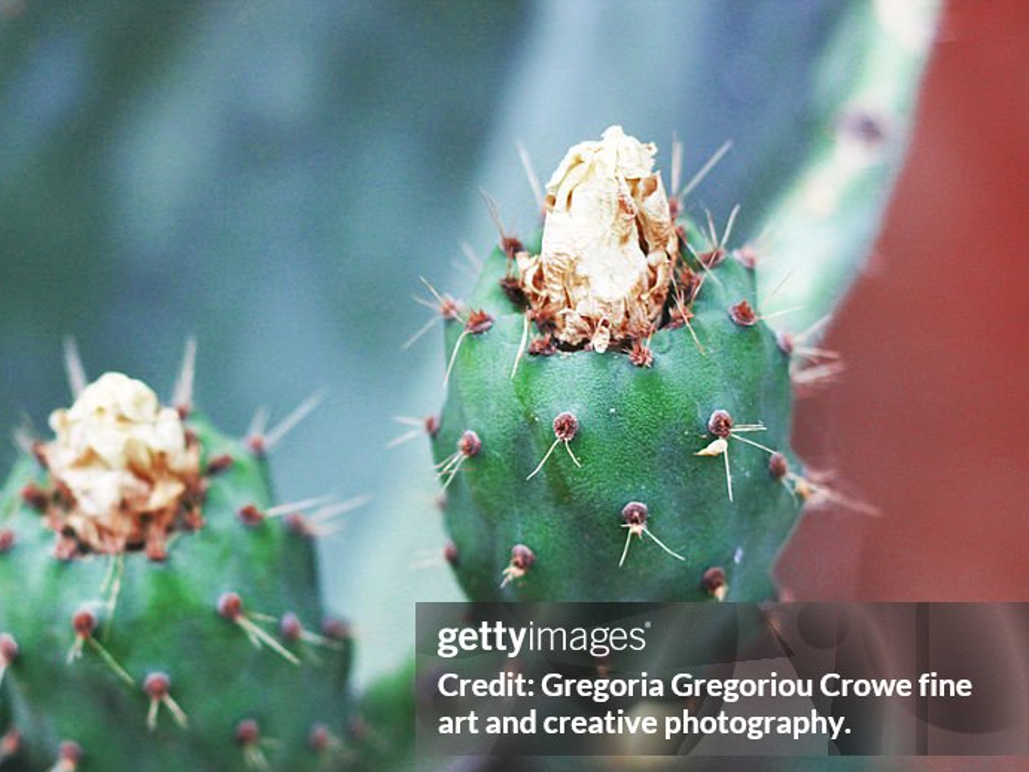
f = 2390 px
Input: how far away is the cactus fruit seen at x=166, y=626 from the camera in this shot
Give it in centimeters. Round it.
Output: approx. 27 cm
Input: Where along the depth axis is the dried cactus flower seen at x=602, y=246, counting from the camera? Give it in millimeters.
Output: approx. 248 mm
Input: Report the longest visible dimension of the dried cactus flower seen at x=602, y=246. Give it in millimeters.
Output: approx. 23 mm
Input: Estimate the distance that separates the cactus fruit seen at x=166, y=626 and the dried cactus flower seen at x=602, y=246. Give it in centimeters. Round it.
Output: approx. 6 cm
